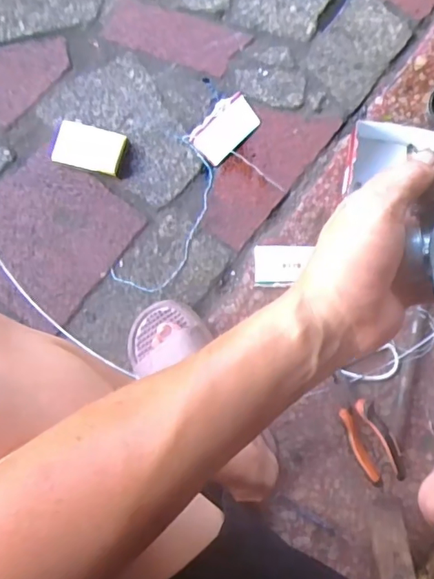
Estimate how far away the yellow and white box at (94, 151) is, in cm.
68.5
